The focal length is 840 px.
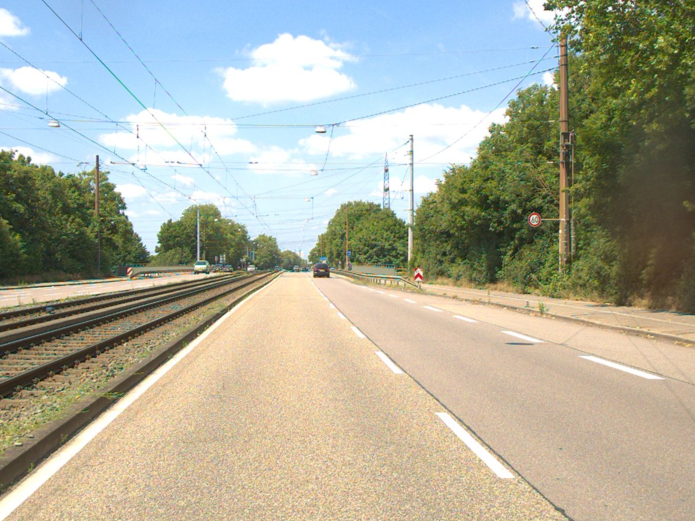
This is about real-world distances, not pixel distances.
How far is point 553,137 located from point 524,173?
2.10 meters

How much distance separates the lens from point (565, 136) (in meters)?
38.6

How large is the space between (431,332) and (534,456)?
1273 centimetres

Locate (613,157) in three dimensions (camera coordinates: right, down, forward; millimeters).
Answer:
(9748, -3628, 31618)

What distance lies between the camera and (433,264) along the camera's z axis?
62.4 meters

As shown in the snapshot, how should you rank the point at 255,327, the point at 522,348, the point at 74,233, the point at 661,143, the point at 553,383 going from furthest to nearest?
the point at 74,233, the point at 661,143, the point at 255,327, the point at 522,348, the point at 553,383

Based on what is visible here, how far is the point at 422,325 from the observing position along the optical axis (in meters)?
21.5

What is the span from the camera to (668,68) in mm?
23750

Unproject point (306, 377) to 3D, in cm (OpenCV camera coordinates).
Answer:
(-55, 151, 1141)

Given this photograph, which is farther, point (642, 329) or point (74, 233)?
point (74, 233)

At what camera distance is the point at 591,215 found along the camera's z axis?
35.1m

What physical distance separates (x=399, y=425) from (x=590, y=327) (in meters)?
15.8

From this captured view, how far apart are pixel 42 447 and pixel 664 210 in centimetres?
2681

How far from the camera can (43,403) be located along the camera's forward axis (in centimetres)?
890

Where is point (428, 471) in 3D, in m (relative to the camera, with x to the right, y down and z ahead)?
(0.59, 1.48, 6.24)

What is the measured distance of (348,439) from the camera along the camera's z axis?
7.33 metres

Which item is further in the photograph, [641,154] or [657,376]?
[641,154]

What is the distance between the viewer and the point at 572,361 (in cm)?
1428

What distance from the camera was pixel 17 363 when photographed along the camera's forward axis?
512 inches

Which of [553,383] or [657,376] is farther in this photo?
[657,376]

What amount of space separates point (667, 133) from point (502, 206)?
2187 centimetres

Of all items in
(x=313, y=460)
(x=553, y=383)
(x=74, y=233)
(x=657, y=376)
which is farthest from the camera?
(x=74, y=233)

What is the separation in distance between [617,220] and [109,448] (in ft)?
96.4
